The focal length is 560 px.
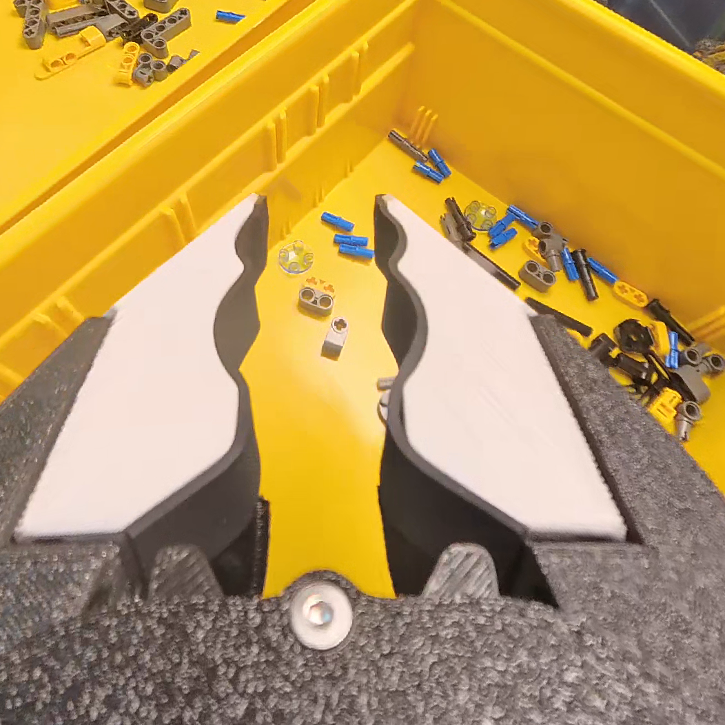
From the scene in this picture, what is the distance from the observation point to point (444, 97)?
0.235 metres

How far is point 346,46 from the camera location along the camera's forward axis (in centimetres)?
18.3

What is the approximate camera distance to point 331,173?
0.786 feet

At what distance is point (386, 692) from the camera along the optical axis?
53mm

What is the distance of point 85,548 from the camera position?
64 millimetres

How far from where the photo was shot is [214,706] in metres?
0.052

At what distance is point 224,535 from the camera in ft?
0.259
